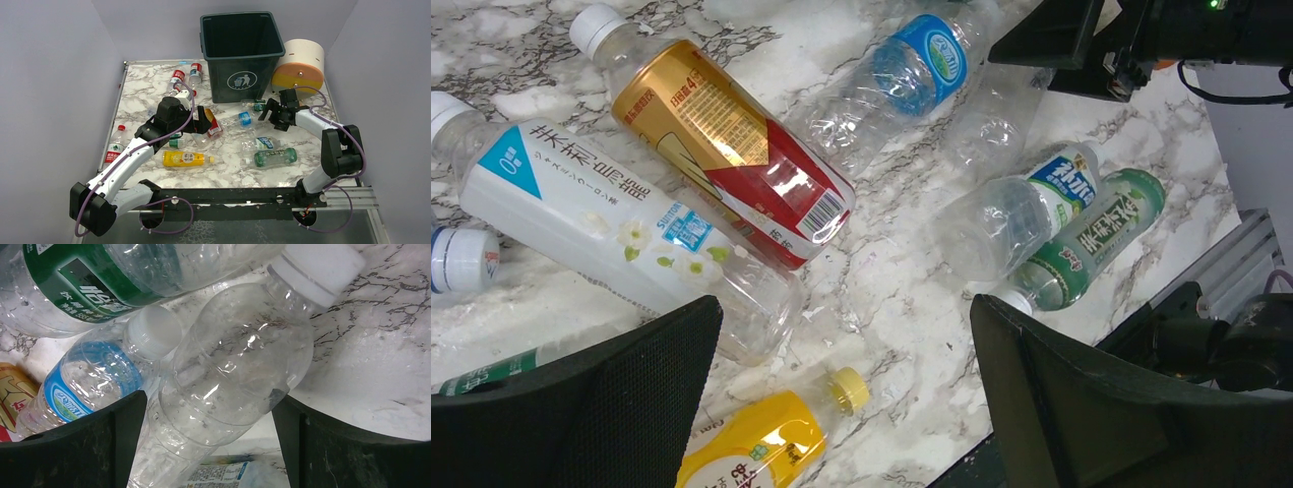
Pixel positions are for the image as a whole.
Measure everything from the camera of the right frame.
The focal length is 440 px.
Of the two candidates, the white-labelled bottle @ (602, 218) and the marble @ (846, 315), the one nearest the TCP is the white-labelled bottle.
